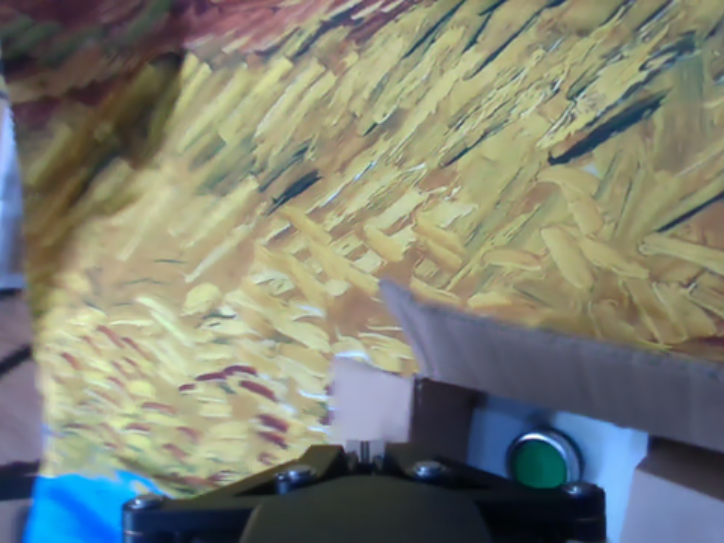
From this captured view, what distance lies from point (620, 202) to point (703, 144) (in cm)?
4.6

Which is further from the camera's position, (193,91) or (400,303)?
(193,91)

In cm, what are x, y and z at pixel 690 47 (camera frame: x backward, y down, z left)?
(-32.3, -10.7, -15.6)

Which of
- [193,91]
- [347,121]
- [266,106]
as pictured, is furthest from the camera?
[193,91]

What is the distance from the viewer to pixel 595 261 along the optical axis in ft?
1.142

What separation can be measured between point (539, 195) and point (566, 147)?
0.093ft

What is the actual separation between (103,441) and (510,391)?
1.412 ft

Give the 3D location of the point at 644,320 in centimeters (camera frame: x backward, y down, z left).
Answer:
(-33.6, 2.4, -14.0)

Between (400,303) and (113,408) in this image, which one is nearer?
(400,303)

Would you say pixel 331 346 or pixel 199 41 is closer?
pixel 331 346

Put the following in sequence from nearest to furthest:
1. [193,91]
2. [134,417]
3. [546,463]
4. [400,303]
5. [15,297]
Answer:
[400,303], [546,463], [193,91], [134,417], [15,297]

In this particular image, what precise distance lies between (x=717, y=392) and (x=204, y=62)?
1.370 feet

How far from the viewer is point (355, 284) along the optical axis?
0.425 m

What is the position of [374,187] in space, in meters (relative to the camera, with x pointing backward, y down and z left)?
(-0.416, -0.051, -0.008)

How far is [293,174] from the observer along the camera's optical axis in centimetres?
44.8

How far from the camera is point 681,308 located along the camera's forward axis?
32.8 centimetres

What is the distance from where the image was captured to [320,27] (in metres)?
0.433

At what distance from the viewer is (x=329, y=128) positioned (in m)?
0.433

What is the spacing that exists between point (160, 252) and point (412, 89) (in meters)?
0.233

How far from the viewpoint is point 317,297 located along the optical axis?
1.446 feet

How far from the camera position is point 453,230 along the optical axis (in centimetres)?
38.9

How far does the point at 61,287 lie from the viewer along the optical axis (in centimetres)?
57.7

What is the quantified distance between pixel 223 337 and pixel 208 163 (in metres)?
0.124
